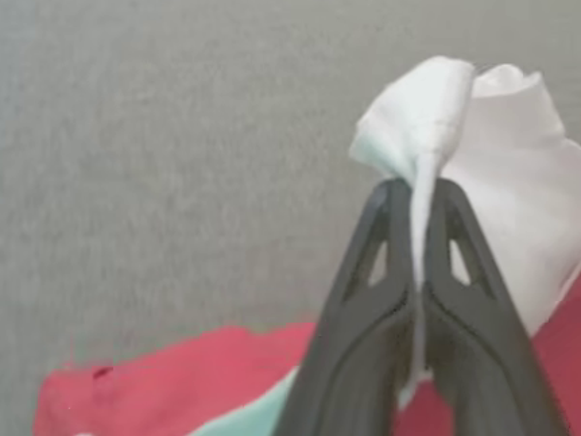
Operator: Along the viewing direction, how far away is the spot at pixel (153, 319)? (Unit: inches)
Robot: About 8.4 inches.
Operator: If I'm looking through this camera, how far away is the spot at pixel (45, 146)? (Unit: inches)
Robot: About 10.0 inches.
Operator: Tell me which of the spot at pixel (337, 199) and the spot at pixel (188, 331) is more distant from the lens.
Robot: The spot at pixel (337, 199).
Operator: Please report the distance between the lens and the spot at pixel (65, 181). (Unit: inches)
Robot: About 9.6 inches.
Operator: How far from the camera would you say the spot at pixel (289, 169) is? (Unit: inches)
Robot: About 10.0 inches.
